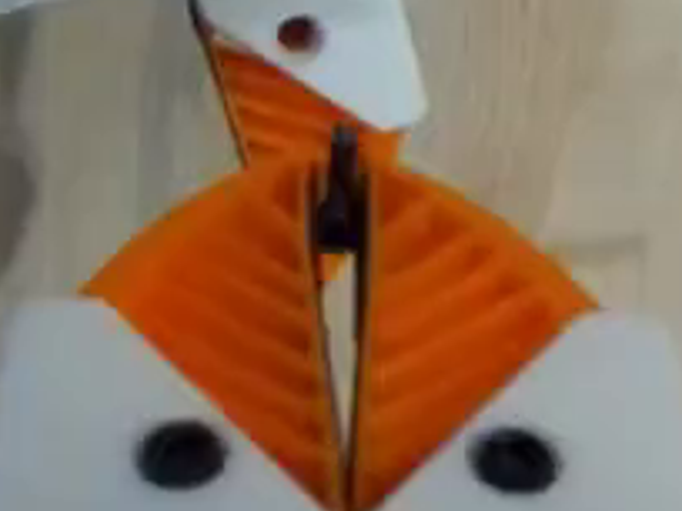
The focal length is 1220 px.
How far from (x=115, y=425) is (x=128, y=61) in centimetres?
29.5

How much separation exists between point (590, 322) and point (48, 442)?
72 mm

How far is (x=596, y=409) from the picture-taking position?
0.493 ft

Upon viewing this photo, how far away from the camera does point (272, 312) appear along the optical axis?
6.66 inches

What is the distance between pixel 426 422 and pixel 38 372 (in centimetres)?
4.9

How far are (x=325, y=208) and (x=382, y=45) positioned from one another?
2.93 inches

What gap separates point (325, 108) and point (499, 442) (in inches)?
5.03

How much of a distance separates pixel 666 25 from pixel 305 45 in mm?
247

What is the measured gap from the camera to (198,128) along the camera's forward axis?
440 mm

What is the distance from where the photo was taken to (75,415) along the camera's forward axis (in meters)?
0.15

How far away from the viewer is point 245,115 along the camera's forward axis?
0.857 feet

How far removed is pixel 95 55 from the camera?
1.380 ft

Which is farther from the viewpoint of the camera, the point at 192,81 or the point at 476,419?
the point at 192,81

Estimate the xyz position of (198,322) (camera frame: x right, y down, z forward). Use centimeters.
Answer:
(-1.9, 0.9, 16.7)

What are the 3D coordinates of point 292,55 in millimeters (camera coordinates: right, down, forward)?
(-10, -42, 252)

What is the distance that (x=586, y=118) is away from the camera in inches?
18.45

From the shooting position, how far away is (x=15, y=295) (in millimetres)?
454

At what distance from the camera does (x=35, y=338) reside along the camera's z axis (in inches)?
6.32

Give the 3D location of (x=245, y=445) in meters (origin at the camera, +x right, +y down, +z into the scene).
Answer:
(-0.011, 0.022, 0.143)
